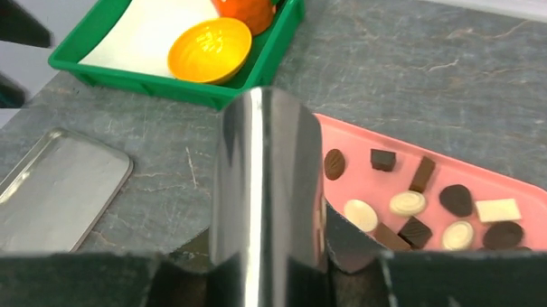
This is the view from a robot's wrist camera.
**Is less or more of the shallow pink plastic tray at (545, 222) found on the photo's left half than on its right half?
a) more
b) less**
b

**Which way should the shallow pink plastic tray at (545, 222) slide to reach the farther side edge of the photo, left or right?
a) right
b) left**
b

